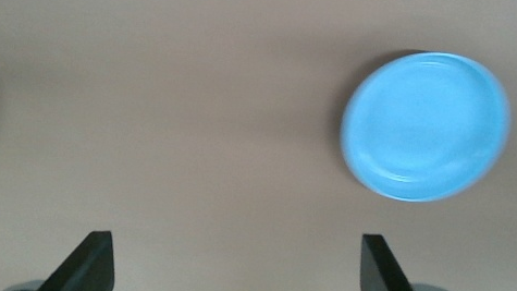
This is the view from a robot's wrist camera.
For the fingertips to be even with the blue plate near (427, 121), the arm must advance 362 mm.
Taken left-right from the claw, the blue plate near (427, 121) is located 212 mm right.
